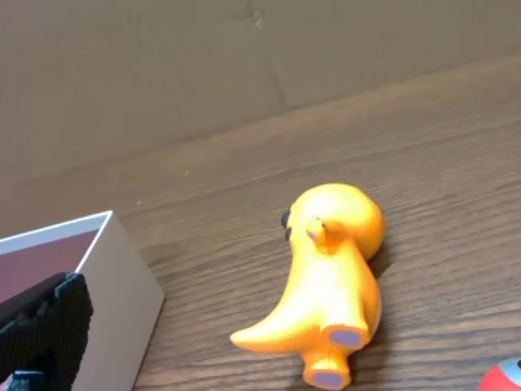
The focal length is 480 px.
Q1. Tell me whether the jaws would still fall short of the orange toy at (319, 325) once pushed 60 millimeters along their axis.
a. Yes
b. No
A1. a. Yes

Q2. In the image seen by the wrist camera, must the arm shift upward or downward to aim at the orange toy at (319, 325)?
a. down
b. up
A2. a. down

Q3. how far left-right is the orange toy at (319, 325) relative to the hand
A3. right: 6 millimeters

